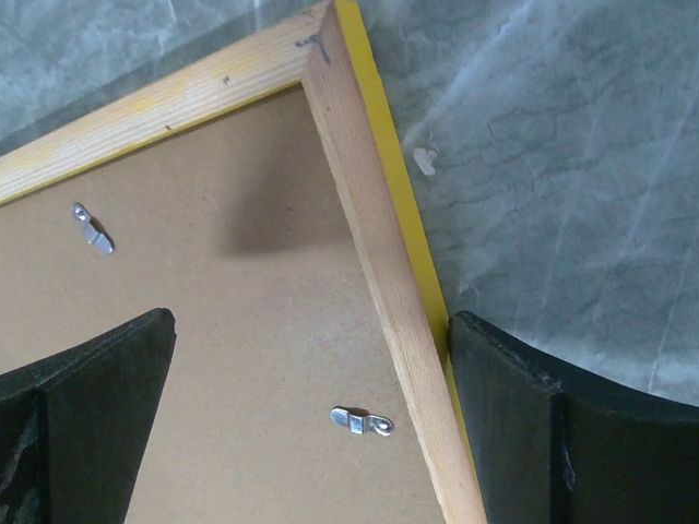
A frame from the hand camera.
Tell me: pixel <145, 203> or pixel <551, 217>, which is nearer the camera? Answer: Pixel <551, 217>.
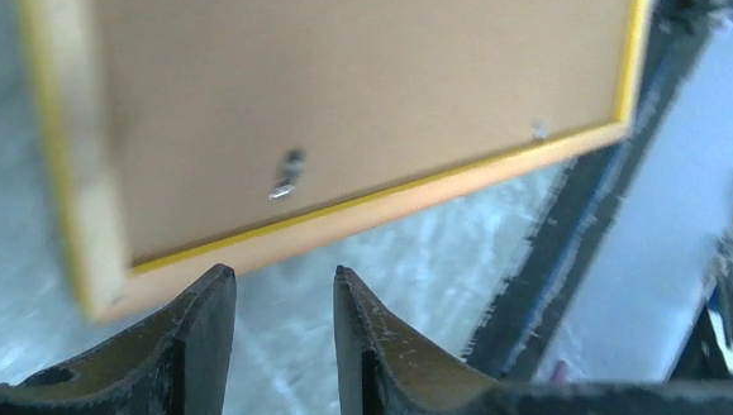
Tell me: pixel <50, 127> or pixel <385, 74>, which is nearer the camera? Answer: Pixel <50, 127>.
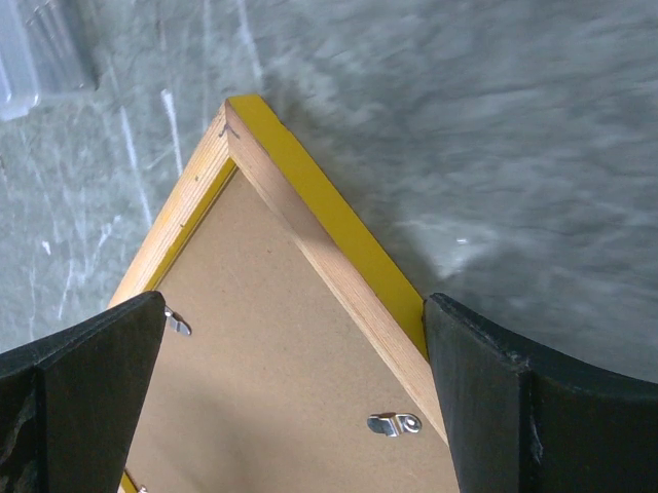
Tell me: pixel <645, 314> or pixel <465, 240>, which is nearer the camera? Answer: Pixel <645, 314>.
